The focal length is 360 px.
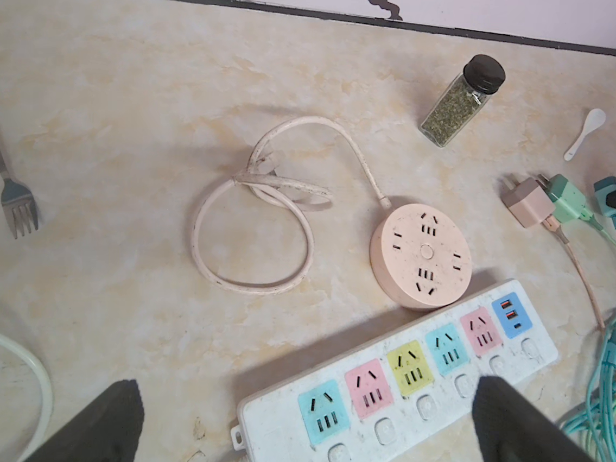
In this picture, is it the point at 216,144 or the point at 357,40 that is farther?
the point at 357,40

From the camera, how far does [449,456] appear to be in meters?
0.34

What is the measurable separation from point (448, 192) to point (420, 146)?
0.214ft

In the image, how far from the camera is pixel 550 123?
21.13 inches

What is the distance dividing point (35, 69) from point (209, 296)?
292 millimetres

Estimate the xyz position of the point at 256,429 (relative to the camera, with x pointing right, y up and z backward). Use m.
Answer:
(-0.038, -0.134, -0.282)

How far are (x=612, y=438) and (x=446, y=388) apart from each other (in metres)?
0.18

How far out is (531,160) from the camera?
49.8cm

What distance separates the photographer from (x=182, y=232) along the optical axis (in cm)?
34.8

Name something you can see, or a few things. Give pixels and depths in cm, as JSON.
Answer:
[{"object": "white power strip", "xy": [387, 392], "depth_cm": 31.5}]

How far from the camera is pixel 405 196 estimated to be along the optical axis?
16.77 inches

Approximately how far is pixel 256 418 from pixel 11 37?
17.26 inches

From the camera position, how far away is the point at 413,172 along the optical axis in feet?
1.45

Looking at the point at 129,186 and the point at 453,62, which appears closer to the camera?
the point at 129,186

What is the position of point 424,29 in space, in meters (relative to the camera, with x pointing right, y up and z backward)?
(0.192, 0.311, -0.571)

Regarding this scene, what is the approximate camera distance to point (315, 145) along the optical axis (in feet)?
1.38

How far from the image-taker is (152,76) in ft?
1.30

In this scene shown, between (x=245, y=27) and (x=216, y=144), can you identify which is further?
(x=245, y=27)
